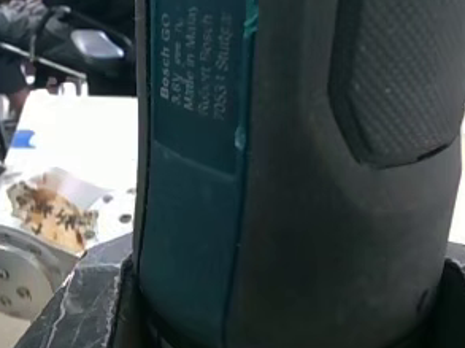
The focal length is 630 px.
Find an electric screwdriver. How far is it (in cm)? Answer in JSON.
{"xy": [313, 16], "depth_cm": 5.6}
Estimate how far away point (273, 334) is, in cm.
6.8
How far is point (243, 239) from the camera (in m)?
0.063
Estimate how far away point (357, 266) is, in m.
0.064
